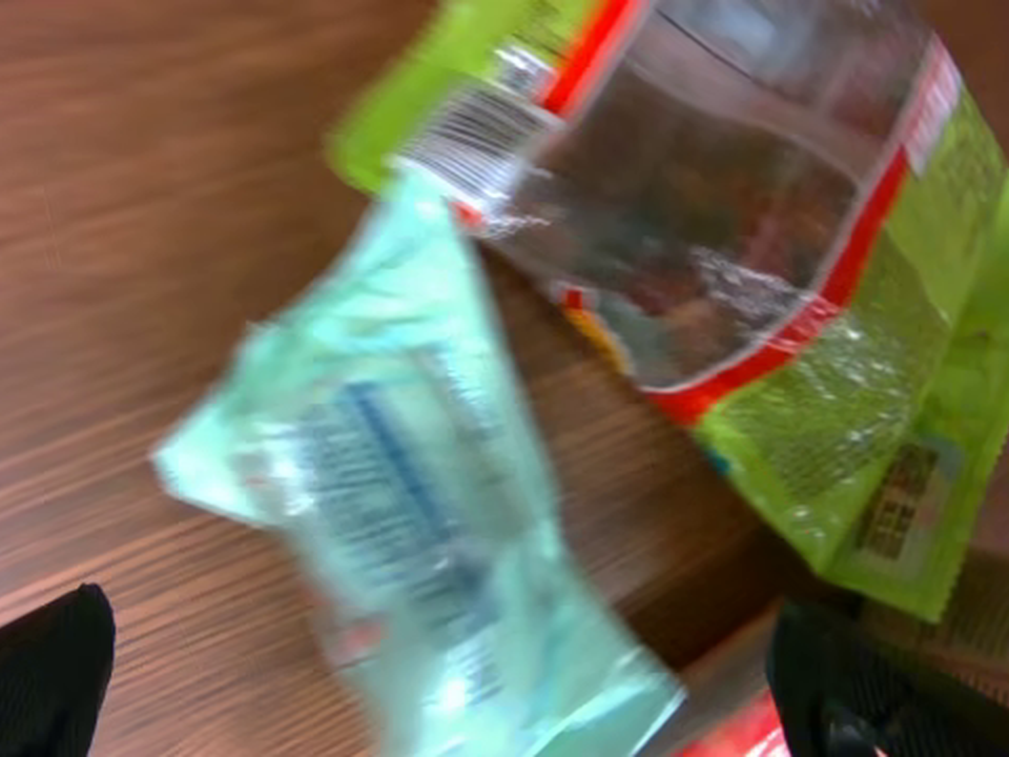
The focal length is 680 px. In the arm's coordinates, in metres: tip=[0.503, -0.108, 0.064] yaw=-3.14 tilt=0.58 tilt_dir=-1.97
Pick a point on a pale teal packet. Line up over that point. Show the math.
Pale teal packet: at (356, 444)
Going straight down, the gripper lands at: (399, 583)
Offset right in the image ≈ -0.008 m
Offset up in the image ≈ 0.025 m
Image right, in the arm's axes = (cos(yaw), sin(yaw)) = (cos(-3.14), sin(-3.14)) = (-1.000, -0.002)
Image up, in the arm's axes = (-sin(yaw), cos(yaw)) = (0.002, -1.000)
Move = offset right * image right + offset up * image up = -0.008 * (-1.000, -0.002) + 0.025 * (0.002, -1.000) = (0.008, -0.025) m
New position = tip + move = (0.503, -0.108) + (0.008, -0.025) = (0.511, -0.133) m
Distance to move = sqrt(0.008^2 + (-0.025)^2) = 0.026 m
Lined up before the move (within 0.02 m)? 0.026 >= 0.02, so no
